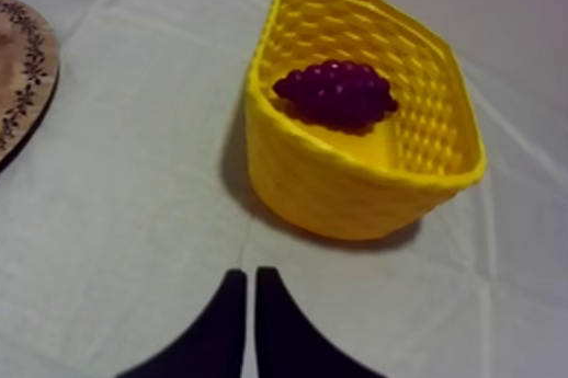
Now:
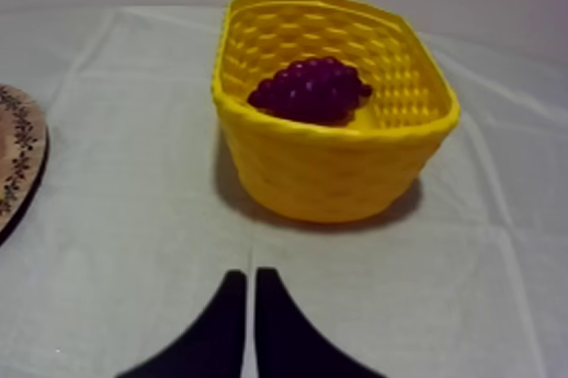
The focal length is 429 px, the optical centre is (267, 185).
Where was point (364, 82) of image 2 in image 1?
[393, 98]
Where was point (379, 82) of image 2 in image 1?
[408, 102]
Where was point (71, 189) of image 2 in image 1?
[73, 137]
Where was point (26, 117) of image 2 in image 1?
[40, 46]
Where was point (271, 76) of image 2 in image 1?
[303, 68]
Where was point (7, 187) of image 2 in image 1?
[5, 121]
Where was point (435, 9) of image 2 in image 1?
[476, 35]
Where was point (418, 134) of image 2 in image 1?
[442, 184]
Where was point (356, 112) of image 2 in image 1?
[376, 124]
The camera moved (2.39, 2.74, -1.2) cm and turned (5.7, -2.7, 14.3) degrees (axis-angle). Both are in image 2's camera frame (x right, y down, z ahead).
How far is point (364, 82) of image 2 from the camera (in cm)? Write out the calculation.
Match in image 1: (393, 98)
Lens distortion: too large to triangulate
Depth by eye ≈ 43.9 cm
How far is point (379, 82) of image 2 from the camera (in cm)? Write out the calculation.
Match in image 1: (408, 102)
Lens distortion: too large to triangulate
Depth by eye ≈ 42.2 cm
